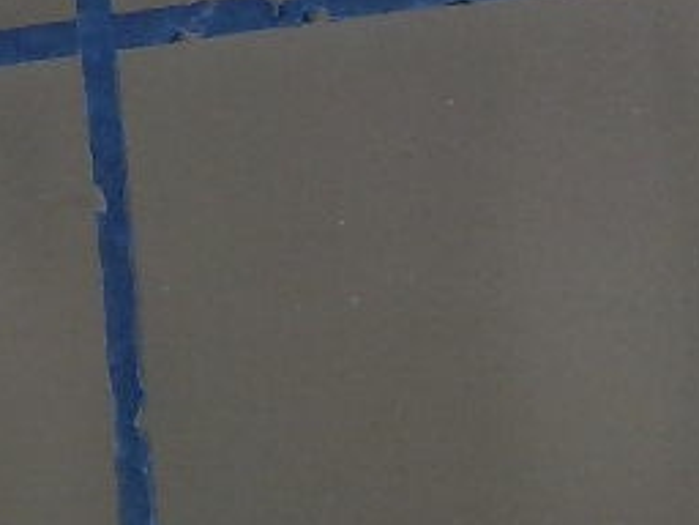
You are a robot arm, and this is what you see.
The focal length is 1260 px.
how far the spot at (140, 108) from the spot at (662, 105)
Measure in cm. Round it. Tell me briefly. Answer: The distance is about 14 centimetres.
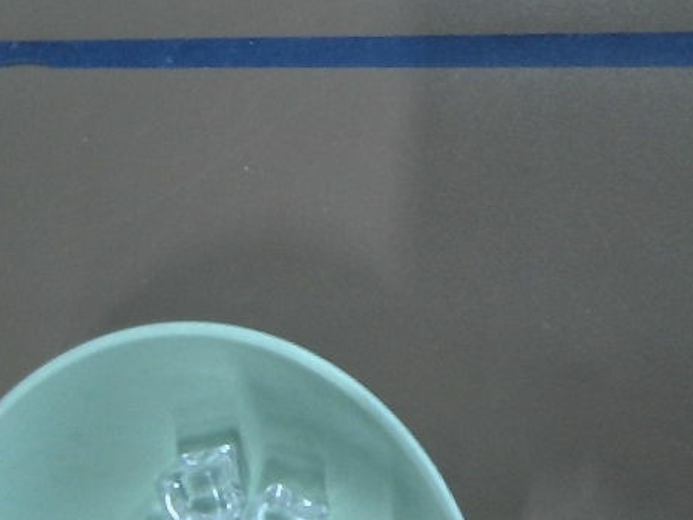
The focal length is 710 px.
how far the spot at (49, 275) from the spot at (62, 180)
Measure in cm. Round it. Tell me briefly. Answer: The distance is about 3 centimetres.
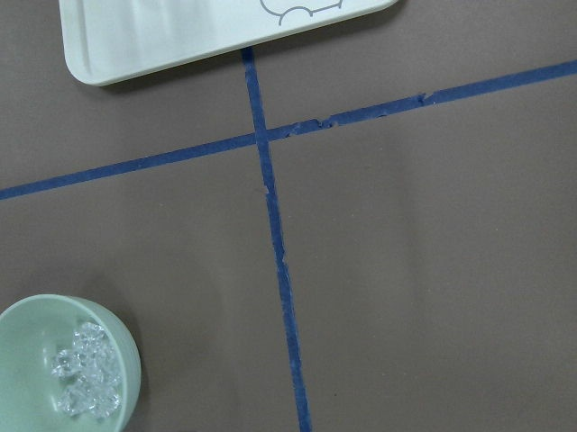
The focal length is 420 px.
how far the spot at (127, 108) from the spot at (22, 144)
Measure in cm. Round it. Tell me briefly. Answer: The distance is about 12 centimetres.
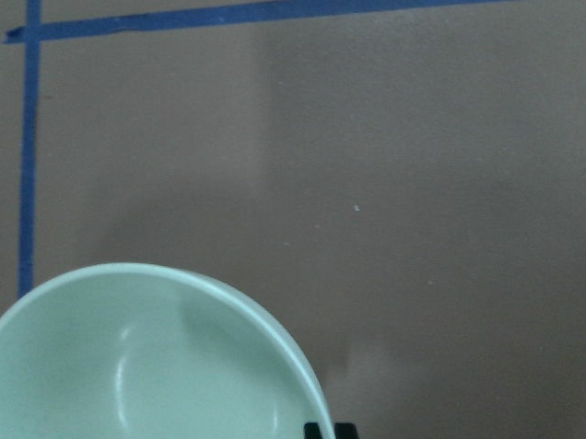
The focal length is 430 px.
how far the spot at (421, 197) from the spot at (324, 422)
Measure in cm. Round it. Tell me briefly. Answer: The distance is about 11 centimetres.
